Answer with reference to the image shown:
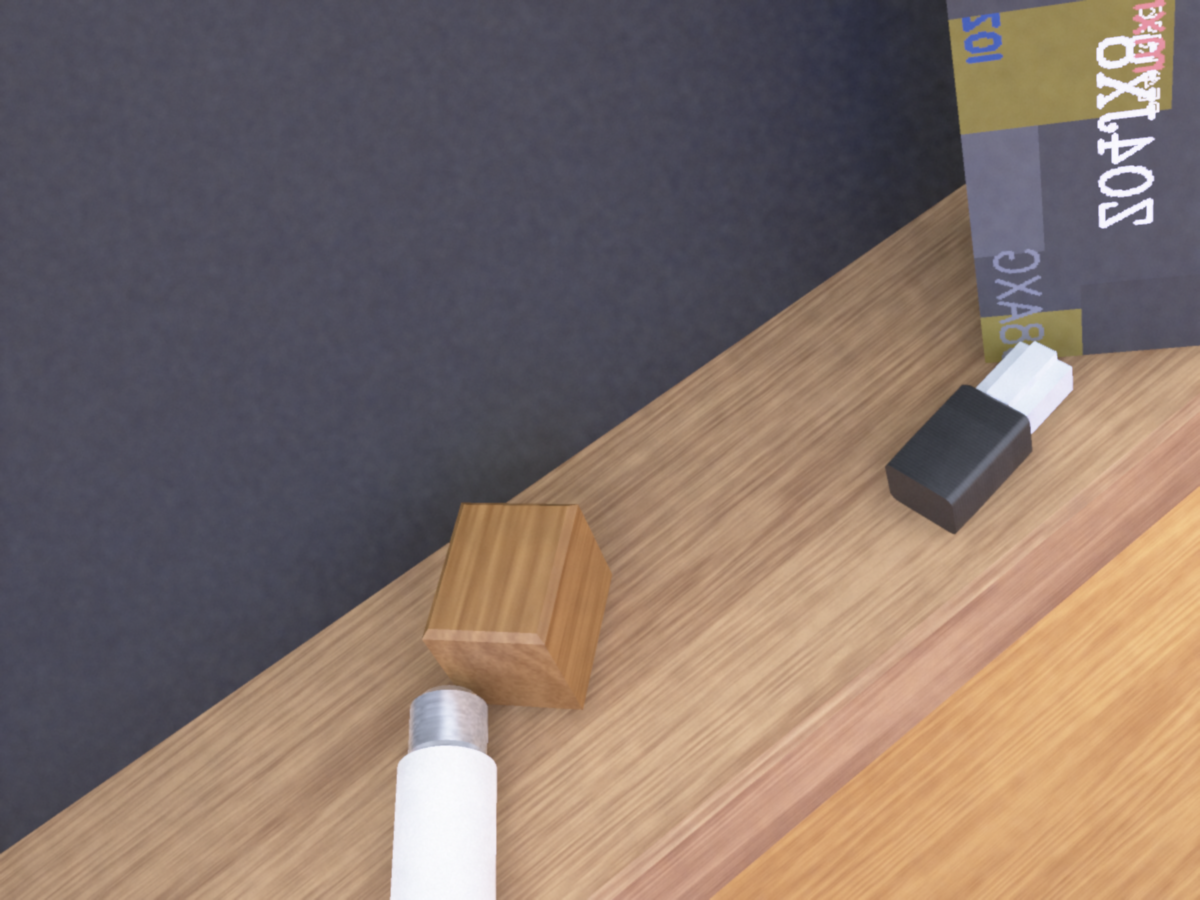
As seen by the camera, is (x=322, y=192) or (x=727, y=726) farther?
(x=727, y=726)

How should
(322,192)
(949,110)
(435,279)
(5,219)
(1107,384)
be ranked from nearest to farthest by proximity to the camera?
(5,219) < (322,192) < (435,279) < (1107,384) < (949,110)

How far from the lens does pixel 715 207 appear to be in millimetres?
295

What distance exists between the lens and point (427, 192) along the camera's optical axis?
0.837ft

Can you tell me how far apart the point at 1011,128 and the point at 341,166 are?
0.11 meters

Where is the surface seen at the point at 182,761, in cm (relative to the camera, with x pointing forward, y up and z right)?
(29.7, -6.0, -8.1)

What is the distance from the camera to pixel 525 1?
0.24 meters

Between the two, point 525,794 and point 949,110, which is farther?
point 949,110

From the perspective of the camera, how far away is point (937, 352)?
307 mm

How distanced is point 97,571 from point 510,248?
9.2cm

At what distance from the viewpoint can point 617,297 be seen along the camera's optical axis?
0.967 ft

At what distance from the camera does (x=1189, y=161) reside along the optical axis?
25.4 cm

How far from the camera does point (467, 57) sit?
0.24 meters

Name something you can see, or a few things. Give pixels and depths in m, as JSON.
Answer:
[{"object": "plug", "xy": [978, 437], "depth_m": 0.278}]

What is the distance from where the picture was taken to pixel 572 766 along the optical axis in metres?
0.27

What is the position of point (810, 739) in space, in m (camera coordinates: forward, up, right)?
(0.268, -0.051, 0.037)

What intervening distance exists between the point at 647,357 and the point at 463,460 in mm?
43
